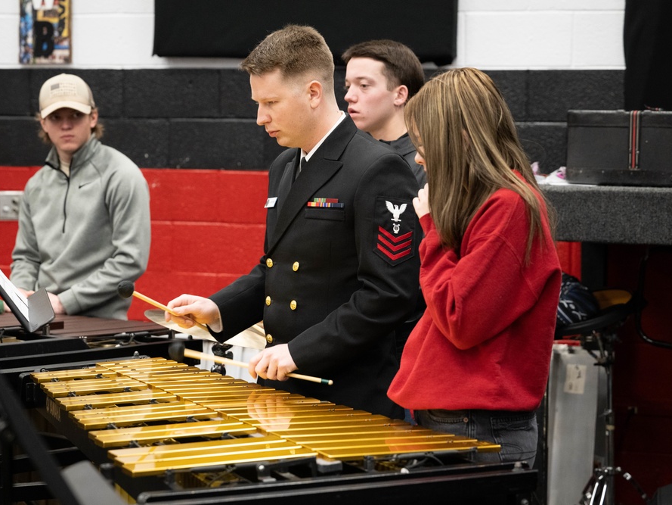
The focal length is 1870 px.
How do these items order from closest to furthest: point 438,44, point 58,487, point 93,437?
point 58,487
point 93,437
point 438,44

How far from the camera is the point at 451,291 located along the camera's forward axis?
12.8 ft

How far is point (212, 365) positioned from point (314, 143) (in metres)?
2.59

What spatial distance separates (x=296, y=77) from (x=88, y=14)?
15.9ft

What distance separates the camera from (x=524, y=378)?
408cm

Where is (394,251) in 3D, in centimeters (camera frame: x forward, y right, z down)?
(455, 14, 0)

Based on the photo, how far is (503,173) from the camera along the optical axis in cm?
415

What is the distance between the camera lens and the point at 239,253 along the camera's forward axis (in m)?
9.28

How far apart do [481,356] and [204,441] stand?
2.24 ft

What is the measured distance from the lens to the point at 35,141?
9720mm

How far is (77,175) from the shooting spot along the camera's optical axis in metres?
7.68

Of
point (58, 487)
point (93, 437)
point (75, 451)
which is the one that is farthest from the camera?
point (75, 451)

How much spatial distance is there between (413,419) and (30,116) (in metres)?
5.11

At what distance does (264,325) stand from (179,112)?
14.5ft

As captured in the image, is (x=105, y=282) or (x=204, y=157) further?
(x=204, y=157)

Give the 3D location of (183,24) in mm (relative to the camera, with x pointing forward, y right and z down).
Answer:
(9093, -741, -1104)

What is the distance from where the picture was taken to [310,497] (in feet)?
10.5

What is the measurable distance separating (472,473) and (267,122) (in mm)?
1623

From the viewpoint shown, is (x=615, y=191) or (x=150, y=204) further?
(x=150, y=204)

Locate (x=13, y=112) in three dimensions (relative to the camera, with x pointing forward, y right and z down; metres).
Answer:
(9.72, -1.67, -0.73)

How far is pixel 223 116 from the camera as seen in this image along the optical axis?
9253mm

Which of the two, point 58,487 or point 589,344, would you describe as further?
point 589,344

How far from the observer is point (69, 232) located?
24.9ft
